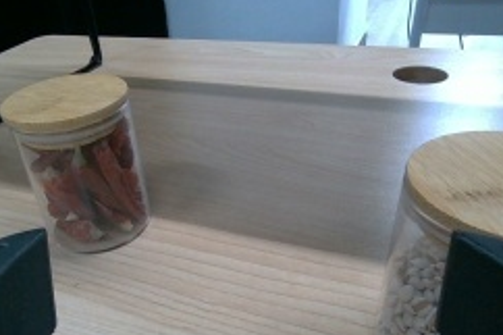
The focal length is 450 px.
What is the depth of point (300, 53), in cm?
53.4
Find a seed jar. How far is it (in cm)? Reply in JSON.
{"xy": [418, 308], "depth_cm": 16.0}
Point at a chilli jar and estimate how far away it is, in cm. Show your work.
Position in the image: (75, 163)
Endpoints: (60, 78), (92, 252)
Size in pixels = √((92 − 60)² + (252 − 78)²) = 177 px
True size ≈ 10.1 cm
Depth = focal length × true size ÷ size in pixels = 450 × 10.1 ÷ 177 = 25.7 cm
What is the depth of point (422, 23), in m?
1.754
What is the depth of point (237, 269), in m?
0.246
